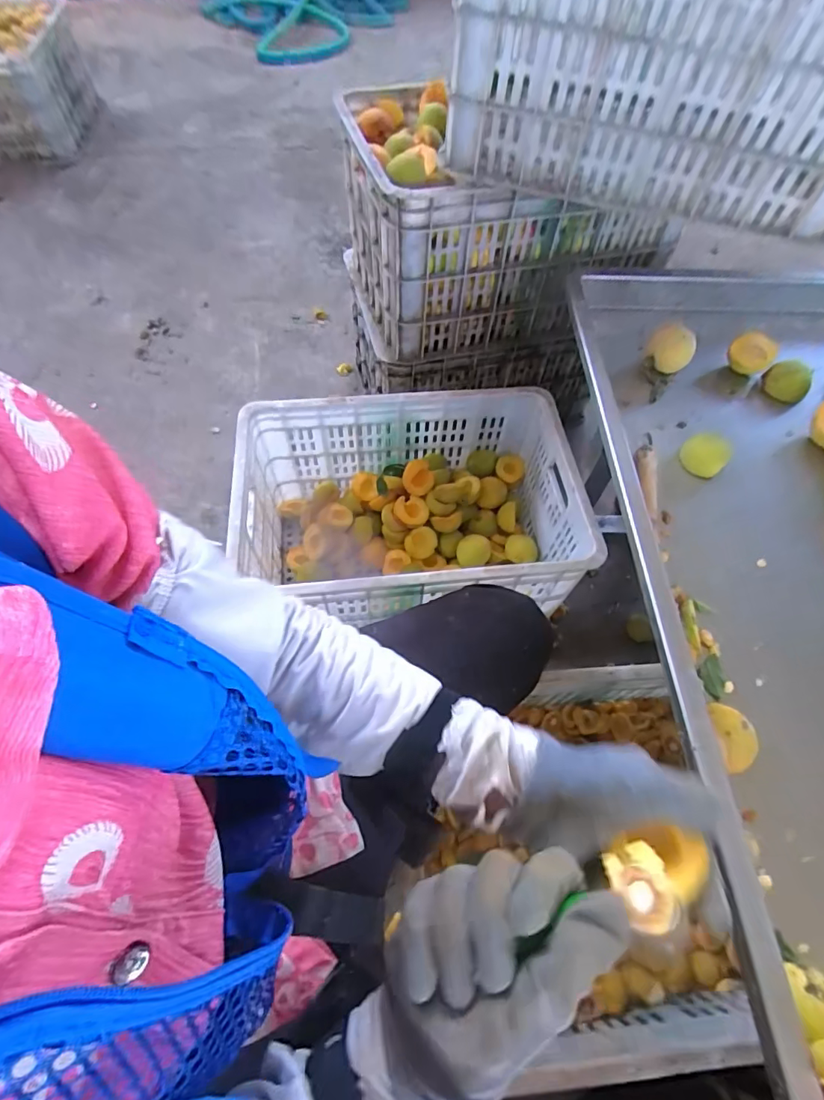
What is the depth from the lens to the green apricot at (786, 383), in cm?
66.9
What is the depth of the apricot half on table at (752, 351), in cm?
68.7
